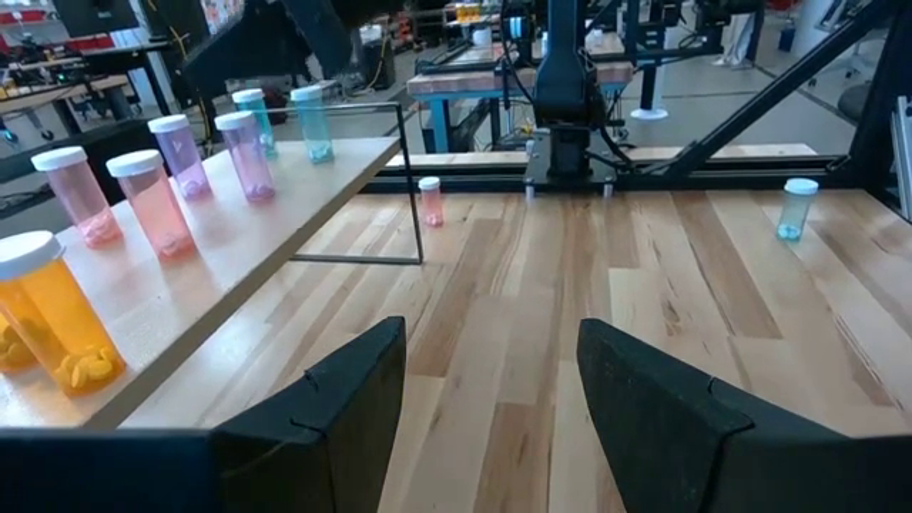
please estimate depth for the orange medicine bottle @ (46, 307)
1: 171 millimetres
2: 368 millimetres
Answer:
1: 171 millimetres
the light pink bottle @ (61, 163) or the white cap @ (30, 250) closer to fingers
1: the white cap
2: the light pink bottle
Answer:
1: the white cap
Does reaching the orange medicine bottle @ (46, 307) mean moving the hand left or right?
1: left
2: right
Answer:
1: left
